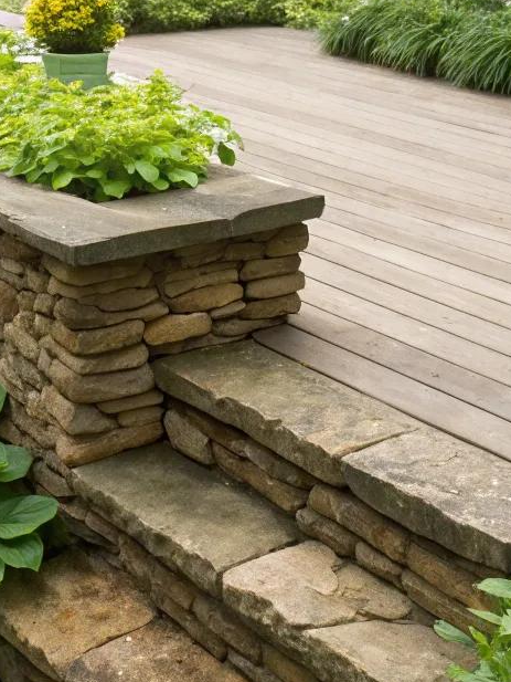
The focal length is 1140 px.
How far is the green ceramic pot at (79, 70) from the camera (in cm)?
438.3
